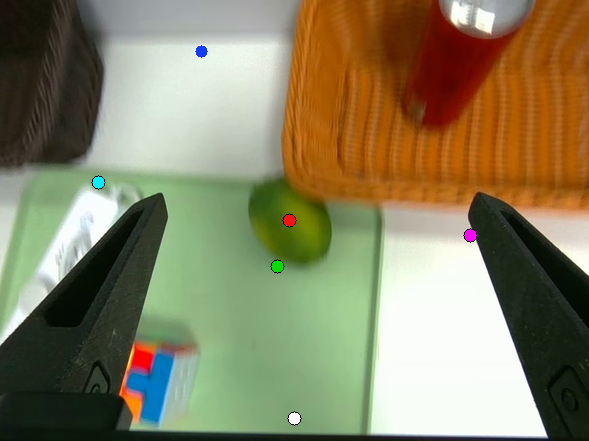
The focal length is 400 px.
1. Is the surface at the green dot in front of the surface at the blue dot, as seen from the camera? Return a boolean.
true
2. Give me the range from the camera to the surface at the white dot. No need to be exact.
345 mm
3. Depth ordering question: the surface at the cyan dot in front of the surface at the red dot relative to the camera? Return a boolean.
false
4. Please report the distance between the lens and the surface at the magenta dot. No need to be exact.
362 mm
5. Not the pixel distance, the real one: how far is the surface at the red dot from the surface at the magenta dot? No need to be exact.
167 mm
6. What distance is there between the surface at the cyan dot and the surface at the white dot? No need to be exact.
309 mm
